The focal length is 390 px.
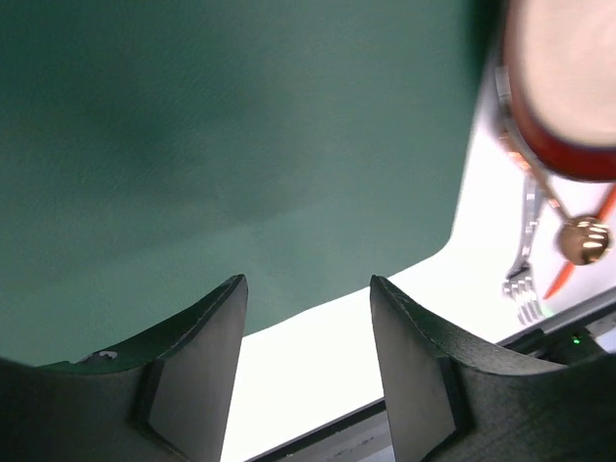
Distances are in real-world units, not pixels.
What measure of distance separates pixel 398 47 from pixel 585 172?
119 millimetres

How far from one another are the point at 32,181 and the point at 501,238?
0.275 m

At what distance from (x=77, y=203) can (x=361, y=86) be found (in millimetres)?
119

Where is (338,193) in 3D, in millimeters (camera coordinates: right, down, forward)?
(15, -19, 191)

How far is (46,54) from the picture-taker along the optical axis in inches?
4.43

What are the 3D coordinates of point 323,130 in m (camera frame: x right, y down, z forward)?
(0.006, -0.042, 0.164)

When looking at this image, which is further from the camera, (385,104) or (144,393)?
(385,104)

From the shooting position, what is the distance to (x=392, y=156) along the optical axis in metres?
0.187

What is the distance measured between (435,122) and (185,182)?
0.384 ft

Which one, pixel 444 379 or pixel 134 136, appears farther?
pixel 134 136

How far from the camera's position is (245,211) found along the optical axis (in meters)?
0.177

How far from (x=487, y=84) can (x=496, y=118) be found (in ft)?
0.078

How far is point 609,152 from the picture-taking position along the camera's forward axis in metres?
0.196

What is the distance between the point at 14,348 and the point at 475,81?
0.248m

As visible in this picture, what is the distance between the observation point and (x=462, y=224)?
0.806 ft

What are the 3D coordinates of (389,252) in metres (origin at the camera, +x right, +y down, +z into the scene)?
(0.050, 0.013, 0.238)

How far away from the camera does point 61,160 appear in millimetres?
134

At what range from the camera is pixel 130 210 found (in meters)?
0.156

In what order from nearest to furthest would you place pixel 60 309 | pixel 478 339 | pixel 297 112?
1. pixel 478 339
2. pixel 297 112
3. pixel 60 309

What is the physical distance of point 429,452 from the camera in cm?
7.6

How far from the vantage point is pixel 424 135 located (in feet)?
0.609

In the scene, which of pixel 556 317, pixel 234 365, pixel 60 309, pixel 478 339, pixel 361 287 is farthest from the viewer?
pixel 556 317

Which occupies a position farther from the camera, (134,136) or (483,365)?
(134,136)
